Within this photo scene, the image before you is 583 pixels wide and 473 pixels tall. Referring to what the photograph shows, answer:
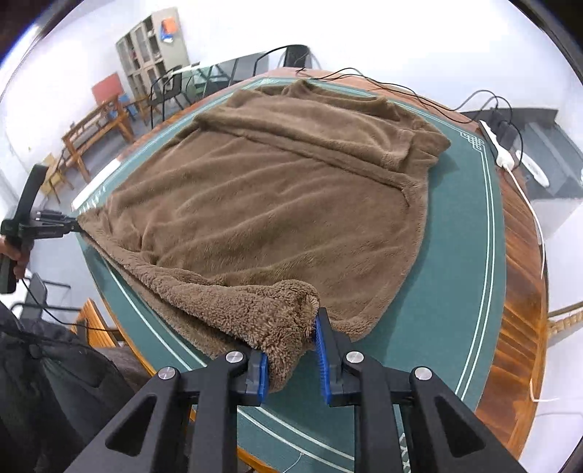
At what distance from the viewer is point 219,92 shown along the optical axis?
1.876ft

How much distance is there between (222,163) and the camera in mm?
304

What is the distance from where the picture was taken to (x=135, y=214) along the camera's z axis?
0.27 meters

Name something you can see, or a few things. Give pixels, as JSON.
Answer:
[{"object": "wooden bench", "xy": [95, 127]}, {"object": "white power strip", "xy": [499, 149]}, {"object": "cabinet", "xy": [153, 47]}, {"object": "round wooden table", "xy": [517, 277]}]

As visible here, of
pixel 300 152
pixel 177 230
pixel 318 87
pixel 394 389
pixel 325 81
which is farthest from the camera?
pixel 325 81

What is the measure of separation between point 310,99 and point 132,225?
17.41 inches

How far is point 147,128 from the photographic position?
2.23 m

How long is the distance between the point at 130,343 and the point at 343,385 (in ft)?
0.81

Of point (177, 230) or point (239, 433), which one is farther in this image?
point (177, 230)

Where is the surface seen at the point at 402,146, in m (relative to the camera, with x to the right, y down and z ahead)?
(0.158, -0.166, 0.276)

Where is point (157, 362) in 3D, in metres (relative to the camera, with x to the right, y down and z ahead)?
(-0.144, 0.109, 0.182)

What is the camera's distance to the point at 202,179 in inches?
11.34

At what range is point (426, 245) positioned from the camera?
0.772 feet

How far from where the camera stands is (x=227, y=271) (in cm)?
21.9

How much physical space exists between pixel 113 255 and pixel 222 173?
18.7 centimetres

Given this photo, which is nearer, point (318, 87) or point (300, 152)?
point (300, 152)

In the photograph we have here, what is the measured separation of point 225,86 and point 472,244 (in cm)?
274.6

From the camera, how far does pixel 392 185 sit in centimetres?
26.5
